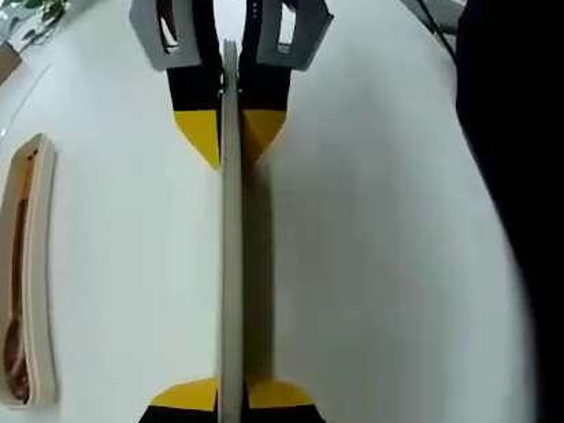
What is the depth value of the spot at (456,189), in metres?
0.154 metres
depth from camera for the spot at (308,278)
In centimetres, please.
14.2 centimetres
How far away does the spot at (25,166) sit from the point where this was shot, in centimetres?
22.1 centimetres
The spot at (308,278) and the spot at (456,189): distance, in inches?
4.2 inches
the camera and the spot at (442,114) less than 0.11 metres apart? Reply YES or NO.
NO
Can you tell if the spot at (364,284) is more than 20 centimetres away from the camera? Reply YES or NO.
NO
